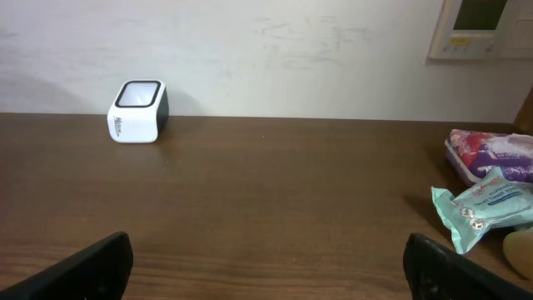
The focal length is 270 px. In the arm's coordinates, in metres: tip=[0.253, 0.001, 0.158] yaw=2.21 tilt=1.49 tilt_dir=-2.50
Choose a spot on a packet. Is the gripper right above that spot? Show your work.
Packet: pixel (493, 205)
Going straight down, the gripper lands: below the picture
Gap right in the picture ≈ 0.260 m
Gap up in the picture ≈ 0.172 m
Picture right, in the arm's axes = (cos(yaw), sin(yaw)) = (cos(2.21), sin(2.21)) = (-0.597, 0.803)
Picture up, in the arm's axes = (-sin(yaw), cos(yaw)) = (-0.803, -0.597)
Move = gap right × picture right + gap up × picture up = 0.260 × (-0.597, 0.803) + 0.172 × (-0.803, -0.597) = (-0.293, 0.106) m
Goal = tip + move = (0.253, 0.001) + (-0.293, 0.106) = (-0.040, 0.107) m
Length of the move = √((-0.293)² + 0.106²) = 0.312 m
Lined up (within 0.02 m)? 0.312 ≥ 0.02, so no
